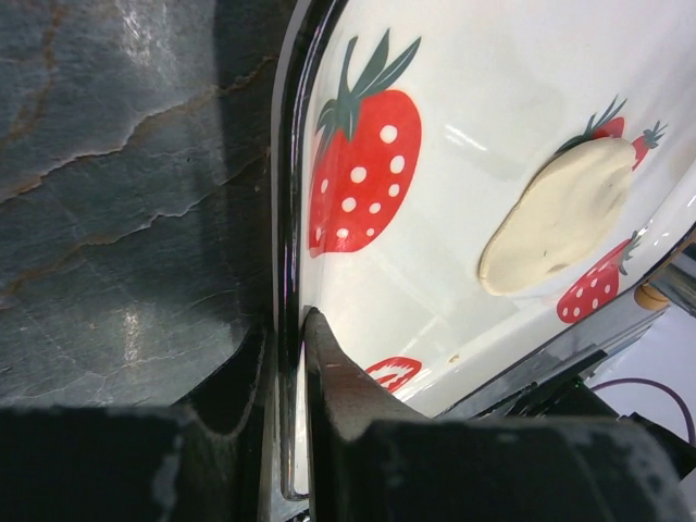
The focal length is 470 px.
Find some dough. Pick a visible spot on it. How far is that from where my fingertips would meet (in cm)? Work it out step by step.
Where the fingertips would meet: at (290, 321), depth: about 14.9 cm
Dough: at (559, 222), depth: about 21.5 cm
Forward = object depth - fingertip depth = 21.5 - 14.9 = 6.6 cm
Right of the fingertips: about 12.3 cm
Down from the fingertips: about -3.7 cm
Total distance = sqrt(forward^2 + right^2 + down^2) = sqrt(6.6^2 + 12.3^2 + (-3.7)^2) = 14.4 cm
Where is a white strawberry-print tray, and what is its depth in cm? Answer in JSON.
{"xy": [467, 86], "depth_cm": 12.8}
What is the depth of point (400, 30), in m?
0.104
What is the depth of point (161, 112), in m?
0.088
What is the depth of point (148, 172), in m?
0.094
